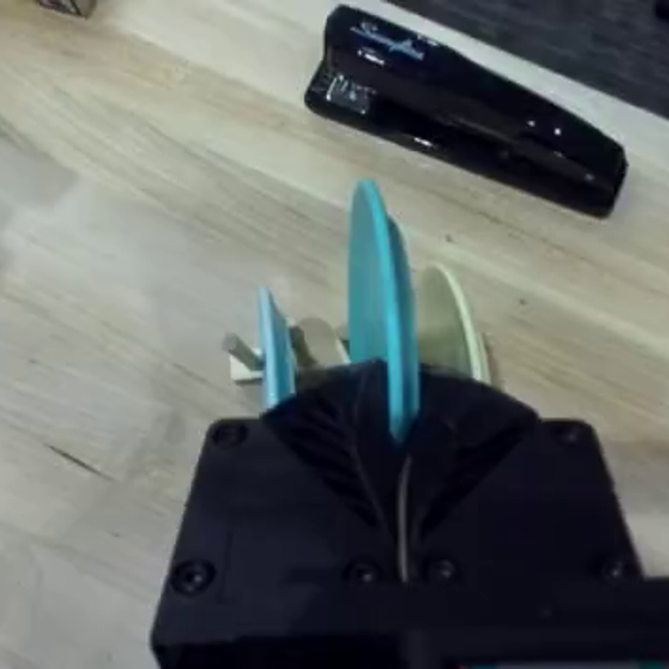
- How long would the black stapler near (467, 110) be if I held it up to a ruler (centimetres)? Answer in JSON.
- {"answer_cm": 16.9}
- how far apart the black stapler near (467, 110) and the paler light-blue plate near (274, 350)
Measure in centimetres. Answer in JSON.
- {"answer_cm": 18.0}
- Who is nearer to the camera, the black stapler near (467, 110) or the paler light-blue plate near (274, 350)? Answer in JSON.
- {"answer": "paler light-blue plate"}
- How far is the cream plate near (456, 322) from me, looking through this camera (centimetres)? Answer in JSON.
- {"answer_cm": 26.2}
